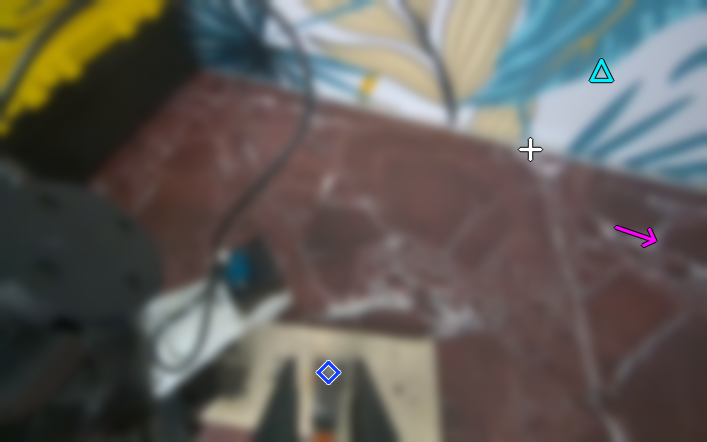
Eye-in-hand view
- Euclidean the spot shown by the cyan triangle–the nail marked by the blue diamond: 19.0 in
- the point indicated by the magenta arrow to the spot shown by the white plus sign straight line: 6.5 in
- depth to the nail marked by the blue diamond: 3.4 in
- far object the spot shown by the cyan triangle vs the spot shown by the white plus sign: the spot shown by the white plus sign
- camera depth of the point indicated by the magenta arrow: 15.3 in
